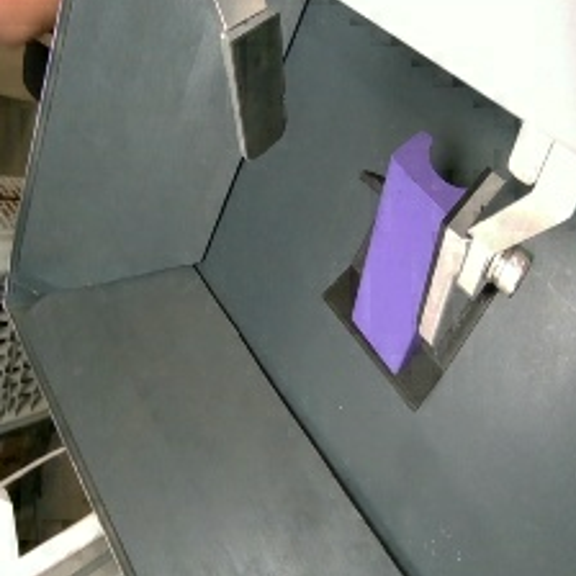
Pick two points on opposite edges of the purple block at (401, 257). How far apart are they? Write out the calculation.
Real size ≈ 14.5 cm
Opposite edges: (374, 347), (431, 163)
Size in the image = √((431 - 374)² + (347 - 163)²) = 193 px
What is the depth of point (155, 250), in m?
0.508
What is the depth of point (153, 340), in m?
0.493
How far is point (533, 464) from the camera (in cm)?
33.8
